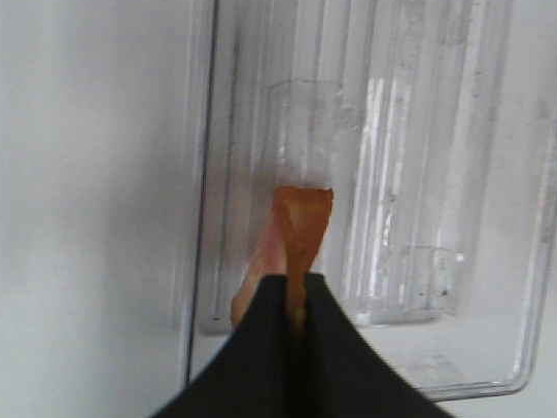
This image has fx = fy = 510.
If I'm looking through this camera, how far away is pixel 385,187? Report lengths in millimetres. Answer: It's roughly 223mm from the lens.
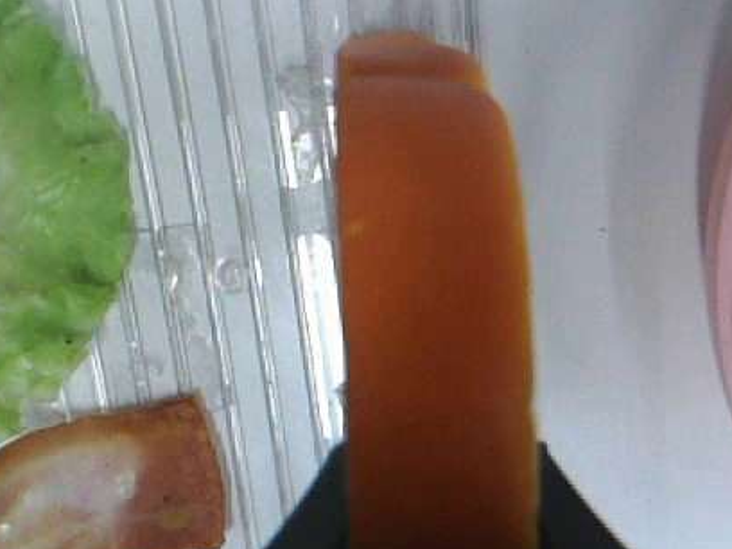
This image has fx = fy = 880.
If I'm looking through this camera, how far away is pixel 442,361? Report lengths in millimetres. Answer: It's roughly 79mm from the lens.
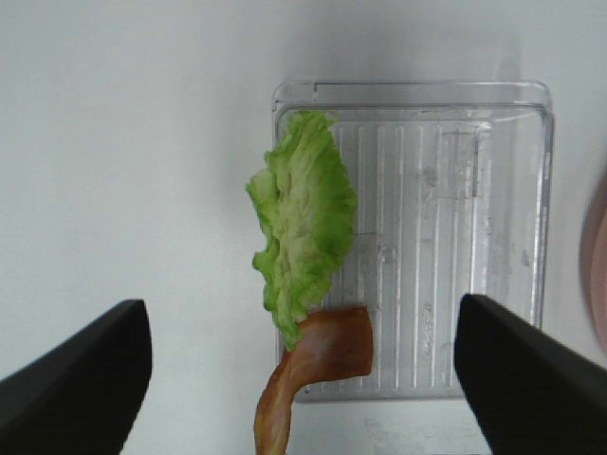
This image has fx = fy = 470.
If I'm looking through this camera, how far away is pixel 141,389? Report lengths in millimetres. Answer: It's roughly 113mm from the lens.
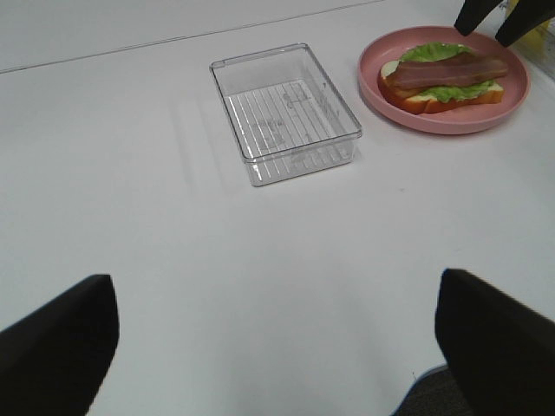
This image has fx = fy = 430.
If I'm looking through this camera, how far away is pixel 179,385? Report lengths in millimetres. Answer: It's roughly 341mm from the lens.
